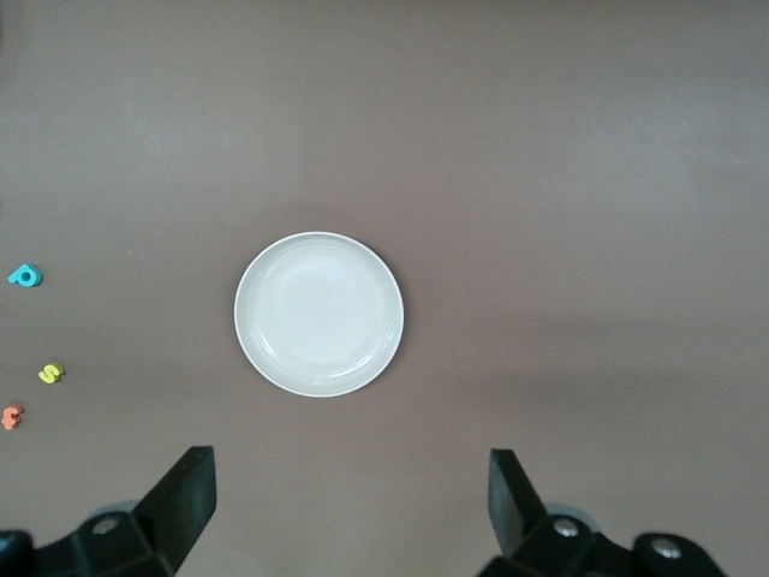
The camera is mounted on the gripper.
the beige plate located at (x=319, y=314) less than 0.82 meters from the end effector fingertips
yep
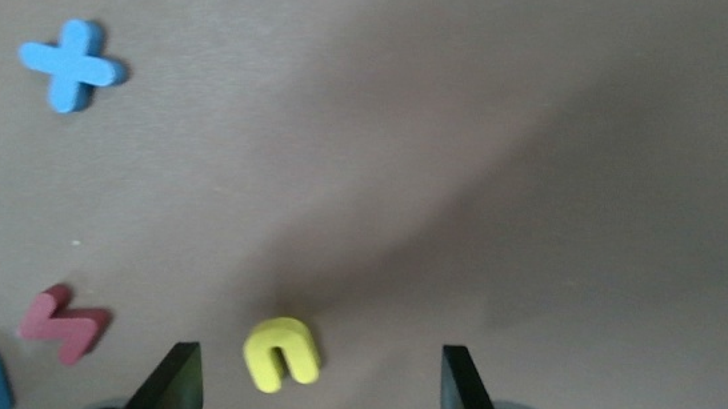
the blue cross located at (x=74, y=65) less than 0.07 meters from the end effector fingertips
nope
